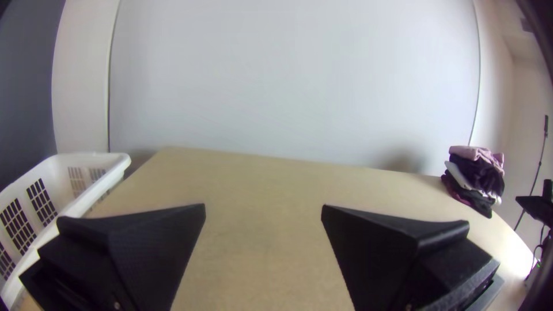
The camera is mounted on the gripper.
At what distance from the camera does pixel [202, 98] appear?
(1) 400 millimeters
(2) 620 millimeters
2
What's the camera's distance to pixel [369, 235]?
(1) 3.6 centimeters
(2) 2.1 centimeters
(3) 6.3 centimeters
3
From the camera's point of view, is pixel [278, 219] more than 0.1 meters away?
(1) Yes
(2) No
1
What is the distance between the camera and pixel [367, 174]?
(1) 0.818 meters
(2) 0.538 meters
2
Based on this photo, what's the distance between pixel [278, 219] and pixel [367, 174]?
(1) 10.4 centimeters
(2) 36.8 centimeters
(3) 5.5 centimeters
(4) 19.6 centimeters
2
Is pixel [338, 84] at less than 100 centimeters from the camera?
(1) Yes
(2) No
1
